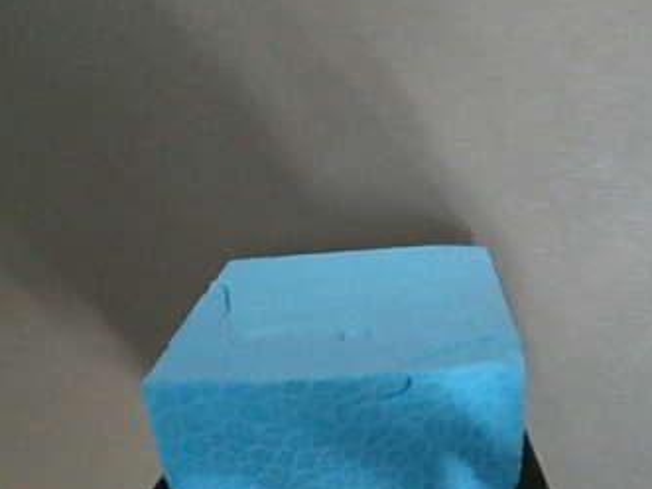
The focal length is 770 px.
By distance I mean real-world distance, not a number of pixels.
the spot at pixel (x=418, y=308) / the spot at pixel (x=493, y=178) distance	1.7 inches
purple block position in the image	can't see any purple block
the sky-blue block at (x=339, y=434) depth from viewpoint	5.1 inches
